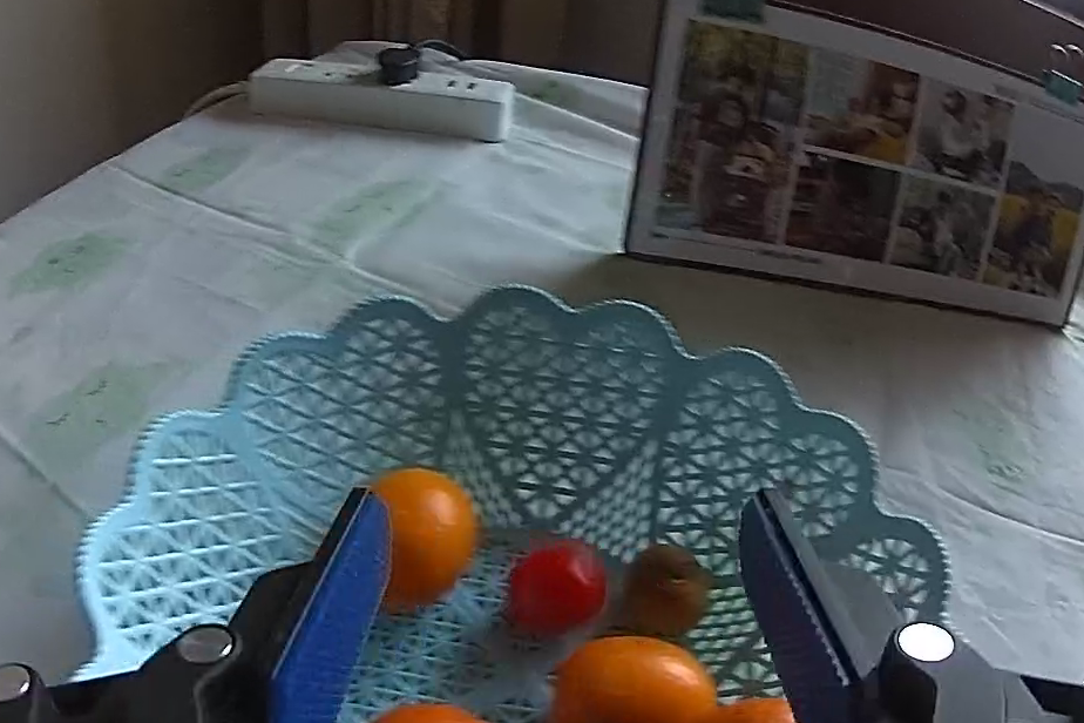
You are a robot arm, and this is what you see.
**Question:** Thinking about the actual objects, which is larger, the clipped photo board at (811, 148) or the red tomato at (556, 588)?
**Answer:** clipped photo board

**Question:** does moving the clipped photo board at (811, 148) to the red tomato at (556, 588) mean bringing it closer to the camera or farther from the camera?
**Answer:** closer

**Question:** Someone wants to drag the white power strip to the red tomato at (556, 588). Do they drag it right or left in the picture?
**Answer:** right

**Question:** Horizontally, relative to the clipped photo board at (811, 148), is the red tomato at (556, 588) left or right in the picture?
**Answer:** left

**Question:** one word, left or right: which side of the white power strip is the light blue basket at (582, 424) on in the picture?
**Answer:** right

